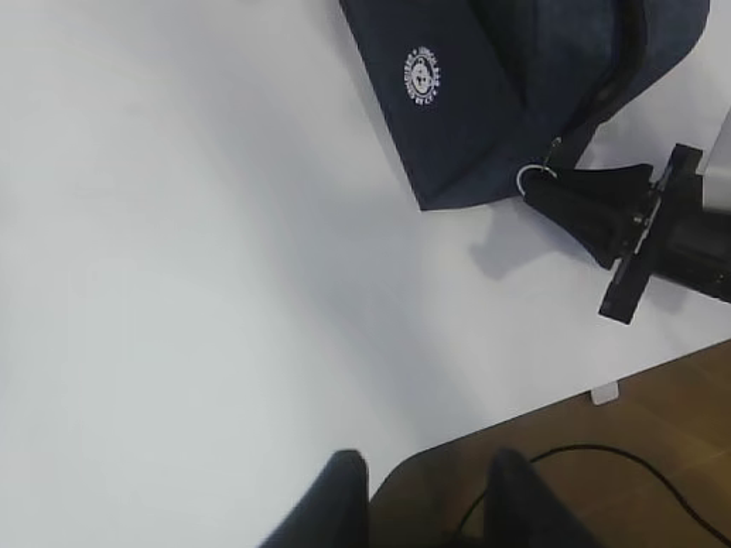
Horizontally speaking, is the lunch bag at (502, 86) right of the tool tip? Answer: Yes
For this image, determine the depth of the lunch bag at (502, 86). Answer: Roughly 39.8 centimeters
Would you say the end effector should go up or down, in its camera view, to point directly at the lunch bag at (502, 86)? Answer: Up
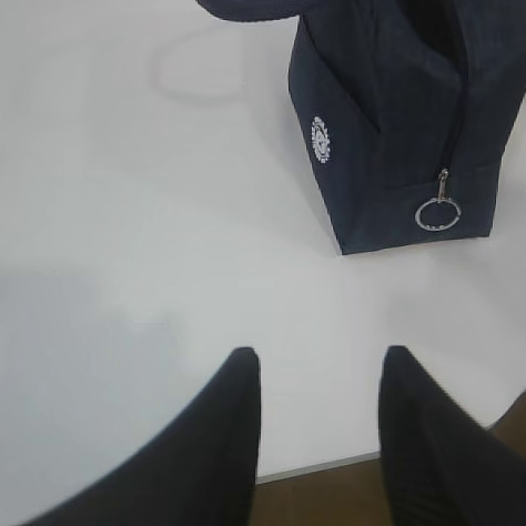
Horizontally speaking, is the lunch bag at (398, 117) right of the tool tip? Answer: Yes
For this image, determine the depth of the lunch bag at (398, 117). Answer: Roughly 32.0 centimeters
Would you say the end effector should go up or down, in its camera view, to point directly at the lunch bag at (398, 117)? Answer: Up
